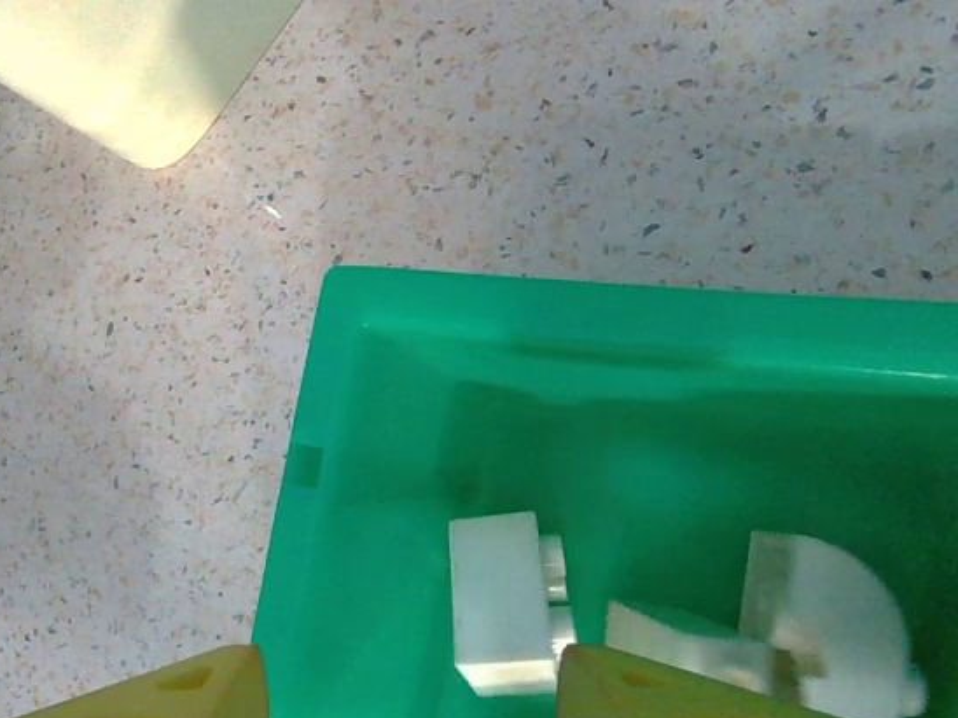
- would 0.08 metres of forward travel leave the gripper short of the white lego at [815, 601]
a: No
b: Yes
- a
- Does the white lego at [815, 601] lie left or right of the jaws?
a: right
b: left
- a
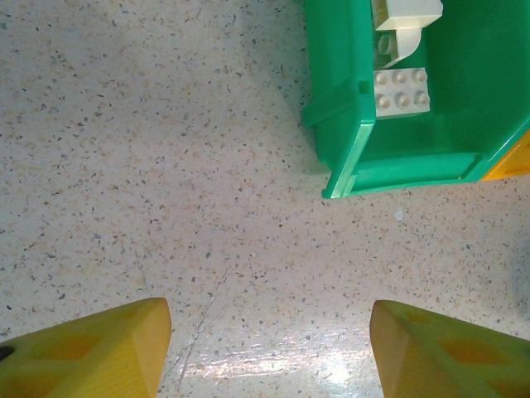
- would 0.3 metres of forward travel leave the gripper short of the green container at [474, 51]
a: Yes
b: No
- b
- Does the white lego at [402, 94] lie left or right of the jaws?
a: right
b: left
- a
